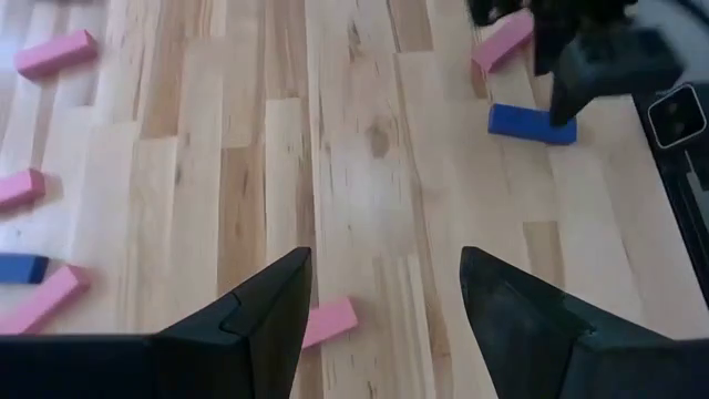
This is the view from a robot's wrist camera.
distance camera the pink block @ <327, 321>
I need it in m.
0.286 metres.
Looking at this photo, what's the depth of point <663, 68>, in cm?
19.5 centimetres.
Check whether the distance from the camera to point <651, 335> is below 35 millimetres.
No.
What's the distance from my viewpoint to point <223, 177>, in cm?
33.7 centimetres.
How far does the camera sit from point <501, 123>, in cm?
32.8 centimetres.
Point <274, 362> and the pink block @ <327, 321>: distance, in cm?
22.4 centimetres.
